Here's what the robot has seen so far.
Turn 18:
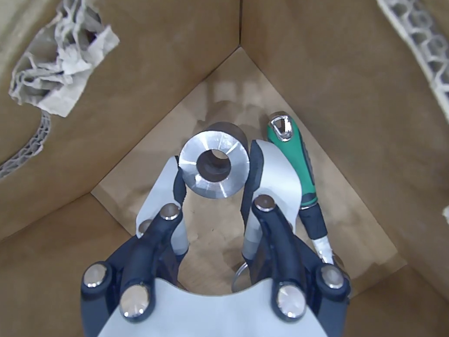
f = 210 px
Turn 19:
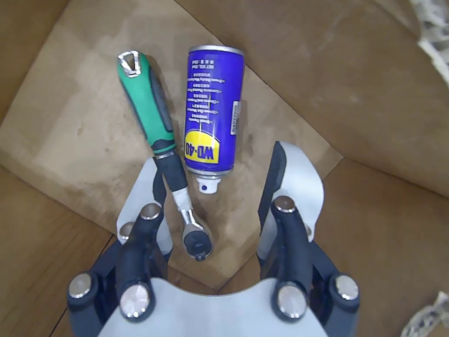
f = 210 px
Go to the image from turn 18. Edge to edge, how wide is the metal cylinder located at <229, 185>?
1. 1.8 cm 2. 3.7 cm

2. 3.7 cm

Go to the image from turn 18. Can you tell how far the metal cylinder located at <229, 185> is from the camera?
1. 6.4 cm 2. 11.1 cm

2. 11.1 cm

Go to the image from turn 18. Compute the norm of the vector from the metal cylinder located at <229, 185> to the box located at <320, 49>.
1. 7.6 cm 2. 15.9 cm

1. 7.6 cm

